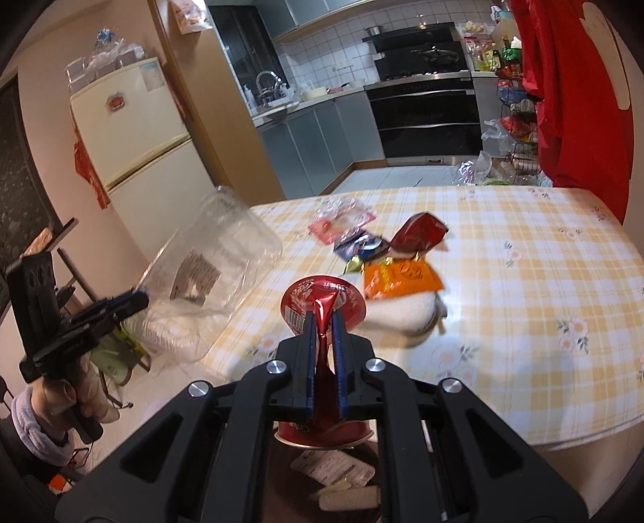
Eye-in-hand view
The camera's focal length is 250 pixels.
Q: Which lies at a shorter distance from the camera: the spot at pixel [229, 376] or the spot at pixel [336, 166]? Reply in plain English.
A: Weighing the spot at pixel [229, 376] against the spot at pixel [336, 166] for camera distance, the nearer is the spot at pixel [229, 376].
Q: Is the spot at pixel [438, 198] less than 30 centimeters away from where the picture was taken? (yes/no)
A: no
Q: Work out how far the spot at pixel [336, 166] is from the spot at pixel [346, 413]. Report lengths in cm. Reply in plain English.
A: The straight-line distance between the spot at pixel [336, 166] and the spot at pixel [346, 413] is 214.5 centimeters.
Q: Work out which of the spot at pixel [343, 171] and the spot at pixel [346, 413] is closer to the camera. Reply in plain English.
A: Between the spot at pixel [343, 171] and the spot at pixel [346, 413], the one closer to the camera is the spot at pixel [346, 413].
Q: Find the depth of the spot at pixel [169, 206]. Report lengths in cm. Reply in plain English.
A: The depth at the spot at pixel [169, 206] is 93.1 centimeters.
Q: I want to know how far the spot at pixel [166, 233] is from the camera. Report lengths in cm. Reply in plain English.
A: The camera sees the spot at pixel [166, 233] at a depth of 94.2 centimeters.
